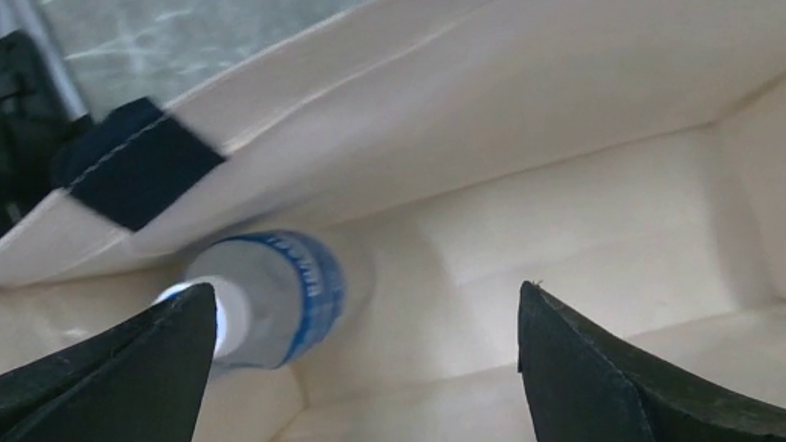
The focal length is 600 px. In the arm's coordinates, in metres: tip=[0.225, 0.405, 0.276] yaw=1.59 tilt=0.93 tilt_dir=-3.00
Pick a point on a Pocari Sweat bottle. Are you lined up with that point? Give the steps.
Pocari Sweat bottle: at (289, 286)
Where the gripper would land if it went straight down: (444, 266)
Gap right in the image ≈ -0.051 m
Gap up in the image ≈ -0.003 m
Image right, in the arm's axes = (cos(yaw), sin(yaw)) = (cos(1.59), sin(1.59)) = (-0.019, 1.000)
Image up, in the arm's axes = (-sin(yaw), cos(yaw)) = (-1.000, -0.019)
Move = gap right × image right + gap up × image up = -0.051 × (-0.019, 1.000) + (-0.003) × (-1.000, -0.019) = (0.004, -0.051) m
Target = tip + move = (0.225, 0.405) + (0.004, -0.051) = (0.229, 0.354) m
Length of the move = √(0.004² + (-0.051)²) = 0.051 m
Lined up (within 0.02 m)? 0.051 ≥ 0.02, so no
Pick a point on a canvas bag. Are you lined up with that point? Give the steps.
Canvas bag: at (487, 171)
Where the gripper would land if it went straight down: (444, 266)
Gap right in the image ≈ 0.029 m
Gap up in the image ≈ 0.060 m
Image right, in the arm's axes = (cos(yaw), sin(yaw)) = (cos(1.59), sin(1.59)) = (-0.019, 1.000)
Image up, in the arm's axes = (-sin(yaw), cos(yaw)) = (-1.000, -0.019)
Move = gap right × image right + gap up × image up = 0.029 × (-0.019, 1.000) + 0.060 × (-1.000, -0.019) = (-0.061, 0.028) m
Target = tip + move = (0.225, 0.405) + (-0.061, 0.028) = (0.164, 0.433) m
Length of the move = √((-0.061)² + 0.028²) = 0.067 m
Lined up (within 0.02 m)? 0.067 ≥ 0.02, so no
